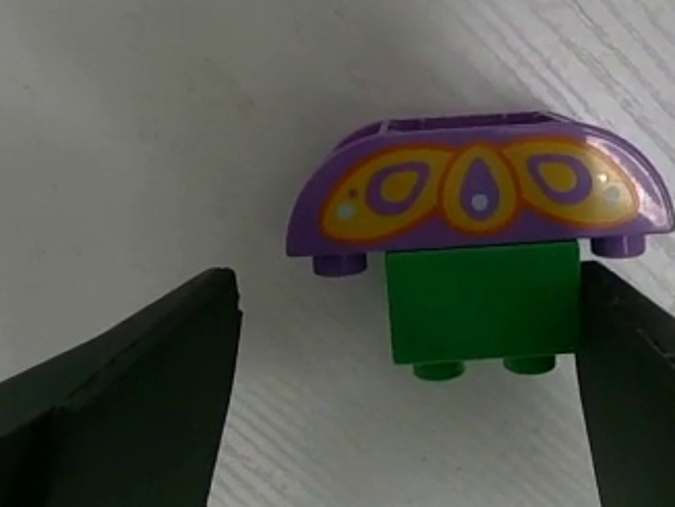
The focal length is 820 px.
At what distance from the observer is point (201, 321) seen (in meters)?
0.129

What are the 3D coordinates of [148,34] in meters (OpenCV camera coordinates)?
(-0.036, -0.042, 0.157)

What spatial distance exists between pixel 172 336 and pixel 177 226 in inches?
2.06

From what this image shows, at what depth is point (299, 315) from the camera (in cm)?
16.8

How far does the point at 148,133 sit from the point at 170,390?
0.063m

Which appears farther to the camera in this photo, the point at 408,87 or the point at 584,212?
the point at 408,87

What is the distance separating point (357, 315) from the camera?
16.7 centimetres

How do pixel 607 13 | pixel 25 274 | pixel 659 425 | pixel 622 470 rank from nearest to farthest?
1. pixel 659 425
2. pixel 622 470
3. pixel 607 13
4. pixel 25 274

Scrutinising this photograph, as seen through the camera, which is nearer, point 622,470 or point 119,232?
point 622,470

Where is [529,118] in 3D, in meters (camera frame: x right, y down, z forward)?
(0.036, -0.025, 0.149)

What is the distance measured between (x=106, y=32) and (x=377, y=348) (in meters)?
0.081

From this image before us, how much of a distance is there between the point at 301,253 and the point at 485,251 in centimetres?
2.9

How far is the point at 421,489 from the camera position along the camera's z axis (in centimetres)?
17.5

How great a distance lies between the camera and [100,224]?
16.6 centimetres

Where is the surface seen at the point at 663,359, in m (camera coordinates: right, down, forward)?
(0.038, 0.013, 0.094)

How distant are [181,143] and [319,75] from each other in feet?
0.098

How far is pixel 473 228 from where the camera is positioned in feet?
0.412

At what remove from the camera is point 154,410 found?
109 mm

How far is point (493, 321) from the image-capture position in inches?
5.16

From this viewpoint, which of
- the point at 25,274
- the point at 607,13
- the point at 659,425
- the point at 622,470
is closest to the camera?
the point at 659,425

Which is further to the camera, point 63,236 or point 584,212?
point 63,236

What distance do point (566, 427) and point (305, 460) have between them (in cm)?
5.4

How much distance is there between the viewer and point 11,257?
169 mm
